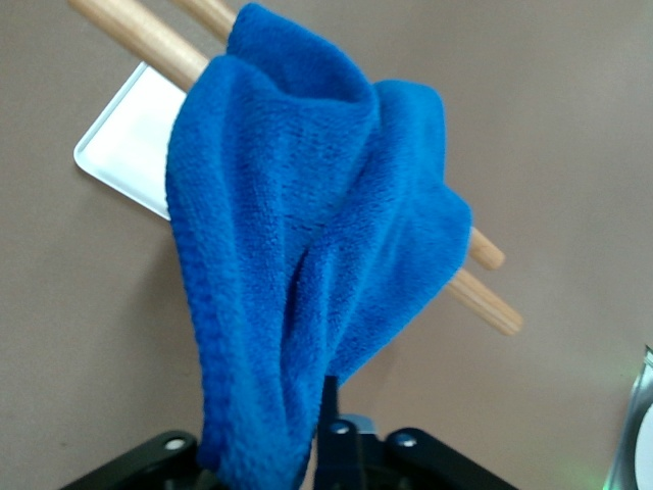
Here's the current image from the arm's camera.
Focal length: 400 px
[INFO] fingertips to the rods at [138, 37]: 147mm
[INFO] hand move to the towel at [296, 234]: 1mm to the left / 70mm up / 21mm back
